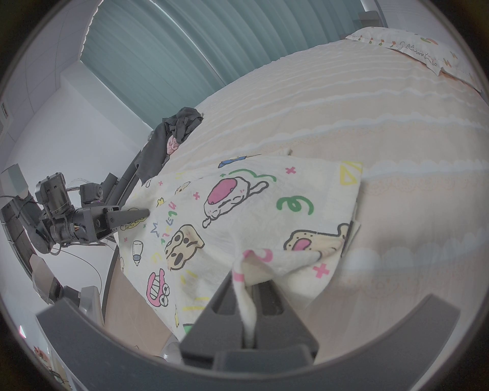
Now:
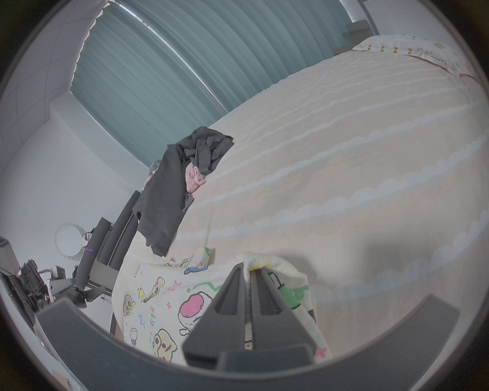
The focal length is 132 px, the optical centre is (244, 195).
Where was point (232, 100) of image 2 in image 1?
[232, 74]
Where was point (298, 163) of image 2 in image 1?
[203, 143]
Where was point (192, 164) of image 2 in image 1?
[172, 136]
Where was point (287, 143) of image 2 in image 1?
[210, 130]
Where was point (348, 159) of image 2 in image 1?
[214, 143]
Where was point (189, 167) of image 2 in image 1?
[170, 138]
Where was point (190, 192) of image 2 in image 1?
[169, 154]
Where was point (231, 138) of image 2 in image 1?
[201, 118]
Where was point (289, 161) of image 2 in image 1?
[202, 141]
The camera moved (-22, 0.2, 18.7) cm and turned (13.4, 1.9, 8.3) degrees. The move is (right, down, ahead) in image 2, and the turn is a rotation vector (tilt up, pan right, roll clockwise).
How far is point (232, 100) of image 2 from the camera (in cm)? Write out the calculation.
Match in image 1: (232, 74)
Lens distortion: too large to triangulate
Depth by eye ≈ 119.3 cm
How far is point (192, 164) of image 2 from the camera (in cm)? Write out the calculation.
Match in image 1: (172, 136)
Lens distortion: too large to triangulate
Depth by eye ≈ 38.8 cm
